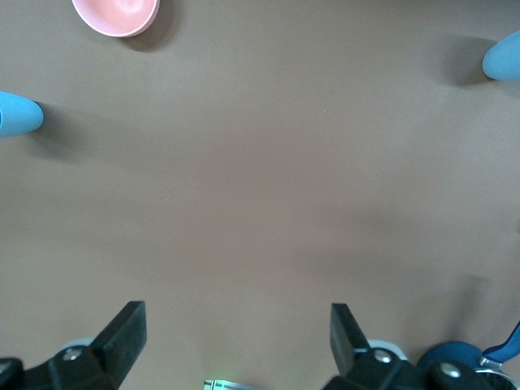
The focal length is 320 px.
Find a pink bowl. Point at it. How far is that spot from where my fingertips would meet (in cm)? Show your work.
Where the fingertips would meet: pixel (241, 310), depth ~ 16.4 cm
Pink bowl: pixel (114, 18), depth ~ 51.4 cm
Forward = object depth - fingertip depth = 51.4 - 16.4 = 35.0 cm
Right of the fingertips ~ -23.2 cm
Down from the fingertips ~ -35.4 cm
Distance = sqrt(forward**2 + right**2 + down**2) = sqrt(35.0**2 + (-23.2)**2 + (-35.4)**2) = 54.9 cm
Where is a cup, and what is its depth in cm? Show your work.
Location: (20, 114)
Opposite edges: (21, 97), (21, 133)
Apparent size = 133 - 97 = 36 px
True size ~ 6.2 cm
Depth = focal length * true size / apparent size = 320 * 6.2 / 36 = 55.1 cm
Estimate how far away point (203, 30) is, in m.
0.527
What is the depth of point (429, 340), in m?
0.655
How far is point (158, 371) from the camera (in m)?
0.702
